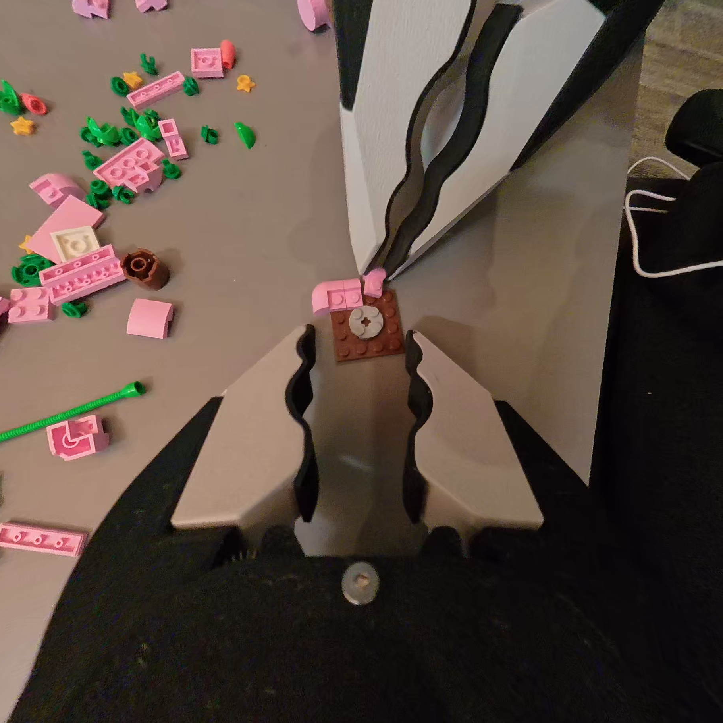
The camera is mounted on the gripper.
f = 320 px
Q1. Can you tell me whether pixel <146, 280> or pixel <694, 27> is closer to the camera? Answer in a sentence.
A1. Between pixel <146, 280> and pixel <694, 27>, the lens is nearest to pixel <146, 280>.

Q2. Of pixel <590, 31> and pixel <108, 92>, which one is farther from the camera? Answer in a sentence.
A2. Comparing pixel <590, 31> and pixel <108, 92>, the more distant object is pixel <108, 92>.

Q3. Camera-to-pixel <720, 479> range? Give it in inches. A rough figure will do. Answer in a sentence.
A3. Seen from the camera, pixel <720, 479> lies at a depth of 5 inches.

Q4. Say the depth of pixel <180, 414>. Give it in inches. A rough figure will do. Answer in a sentence.
A4. As far as I can tell, pixel <180, 414> is 6 inches from the camera.

